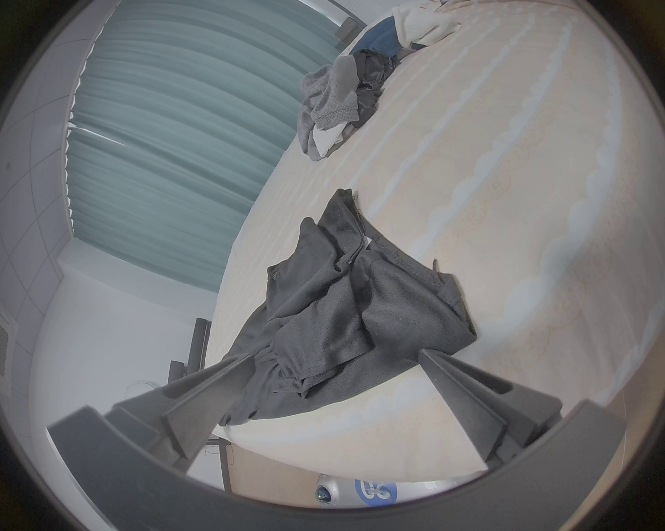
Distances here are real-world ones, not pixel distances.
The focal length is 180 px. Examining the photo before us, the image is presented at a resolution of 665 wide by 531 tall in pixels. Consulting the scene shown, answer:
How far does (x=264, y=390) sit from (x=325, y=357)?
0.17 metres

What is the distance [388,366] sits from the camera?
0.11m

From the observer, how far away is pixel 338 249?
188 millimetres

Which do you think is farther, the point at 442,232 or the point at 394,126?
the point at 394,126

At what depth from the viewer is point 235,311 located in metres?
0.55

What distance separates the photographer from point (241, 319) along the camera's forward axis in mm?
454

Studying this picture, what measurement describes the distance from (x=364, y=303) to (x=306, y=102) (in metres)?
0.48

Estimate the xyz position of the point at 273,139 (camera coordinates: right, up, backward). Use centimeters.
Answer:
(-48.2, 103.7, -125.9)

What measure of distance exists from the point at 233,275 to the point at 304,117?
2.458ft

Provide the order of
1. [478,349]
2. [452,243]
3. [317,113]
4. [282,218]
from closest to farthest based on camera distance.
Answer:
[478,349] → [452,243] → [317,113] → [282,218]

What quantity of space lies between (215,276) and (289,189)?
7.412 ft

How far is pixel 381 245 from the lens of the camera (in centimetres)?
15.7

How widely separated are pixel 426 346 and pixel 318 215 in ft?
0.78

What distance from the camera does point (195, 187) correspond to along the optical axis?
135.2cm

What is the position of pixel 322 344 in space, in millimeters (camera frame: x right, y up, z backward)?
(-8, -62, -134)

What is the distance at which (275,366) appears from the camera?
0.22 meters

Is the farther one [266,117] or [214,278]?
[214,278]

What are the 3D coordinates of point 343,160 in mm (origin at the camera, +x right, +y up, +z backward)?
(19, 181, -284)

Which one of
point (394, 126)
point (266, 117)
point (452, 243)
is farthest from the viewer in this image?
point (266, 117)

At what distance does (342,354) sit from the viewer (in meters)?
0.13

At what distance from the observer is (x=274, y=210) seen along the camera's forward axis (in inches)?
22.18

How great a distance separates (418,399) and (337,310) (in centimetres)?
8.5

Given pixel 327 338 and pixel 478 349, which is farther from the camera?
pixel 327 338
